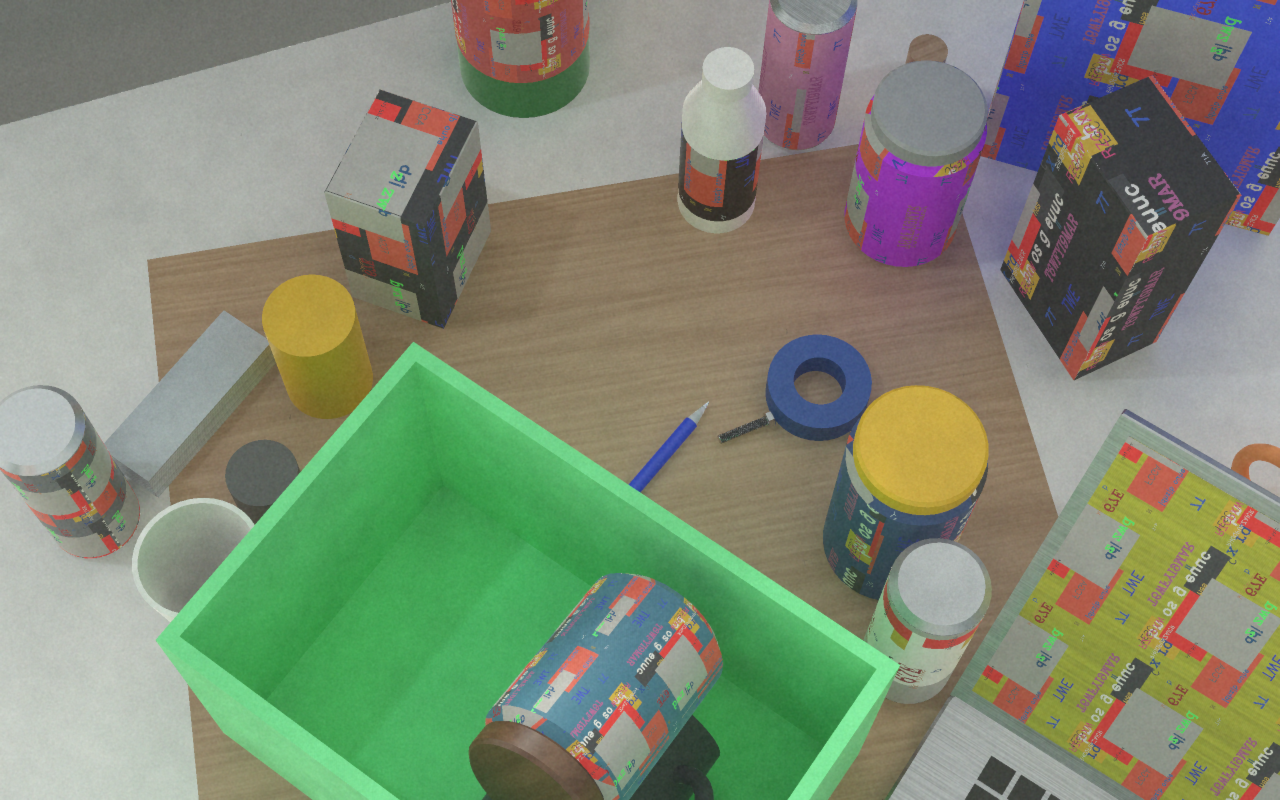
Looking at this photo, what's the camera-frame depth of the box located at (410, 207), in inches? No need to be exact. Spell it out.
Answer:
Forty-one inches
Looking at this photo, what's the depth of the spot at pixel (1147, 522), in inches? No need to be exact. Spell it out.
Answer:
Thirty-seven inches
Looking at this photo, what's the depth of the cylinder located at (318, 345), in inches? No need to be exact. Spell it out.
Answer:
Forty-one inches
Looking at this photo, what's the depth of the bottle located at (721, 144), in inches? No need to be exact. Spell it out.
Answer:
Forty-three inches
